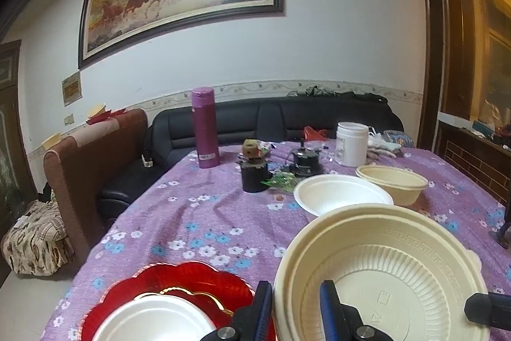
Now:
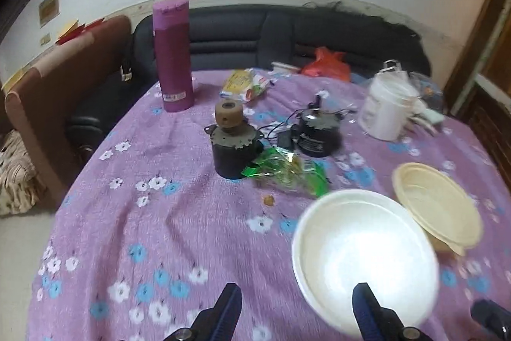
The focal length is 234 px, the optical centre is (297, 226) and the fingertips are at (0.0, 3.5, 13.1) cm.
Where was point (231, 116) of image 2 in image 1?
[252, 150]
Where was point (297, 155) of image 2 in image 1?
[295, 176]
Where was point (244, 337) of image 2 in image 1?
[268, 255]
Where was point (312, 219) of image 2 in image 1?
[304, 187]
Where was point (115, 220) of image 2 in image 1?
[175, 211]
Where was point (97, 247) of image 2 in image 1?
[161, 223]
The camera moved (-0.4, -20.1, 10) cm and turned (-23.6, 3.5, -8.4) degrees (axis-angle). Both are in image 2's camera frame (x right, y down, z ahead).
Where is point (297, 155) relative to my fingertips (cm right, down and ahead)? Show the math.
In image 1: (295, 176)
Lens distortion: small
With the camera's turn undone = (295, 176) rotated by (23.6, -3.5, 8.4) degrees = (296, 57)
Shift in y = 57 − 155 = -98 px
Pixels from centre = 57 − 226 = -169 px
Depth = (focal length × move down − pixels from centre × move ahead) ÷ shift = (234 × (-20.1) − (-169) × 10) ÷ (-98) = (-4703.4 − (-1690)) ÷ (-98) = -3013.4 ÷ (-98) = 30.7 cm
Right of the camera ≈ 0.0 cm
Down from the camera ≈ -9.6 cm
Offset = (right, down, depth) − fingertips = (0.0, -9.6, 30.7) − (0.0, 3.5, 13.1) = (0.0, -13.1, 17.6) cm
Between the fingers? no
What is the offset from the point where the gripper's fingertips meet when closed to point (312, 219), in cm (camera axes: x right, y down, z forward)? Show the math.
In image 1: (304, 187)
Lens distortion: small
With the camera's turn undone = (304, 187) rotated by (23.6, -3.5, 8.4) degrees = (304, 75)
Shift in y = 75 − 219 = -144 px
Pixels from centre = 75 − 226 = -151 px
Depth = (focal length × move down − pixels from centre × move ahead) ÷ shift = (234 × (-20.1) − (-151) × 10) ÷ (-144) = (-4703.4 − (-1510)) ÷ (-144) = -3193.4 ÷ (-144) = 22.2 cm
Right of the camera = (x − centre x) × depth ÷ focal length = (312 − 297) × 22.2 ÷ 234 = 1.4 cm
Down from the camera = (y − centre y) × depth ÷ focal length = (219 − 226) × 22.2 ÷ 234 = -0.7 cm
Offset = (right, down, depth) − fingertips = (1.4, -0.7, 22.2) − (0.0, 3.5, 13.1) = (1.4, -4.2, 9.1) cm
Between the fingers? no
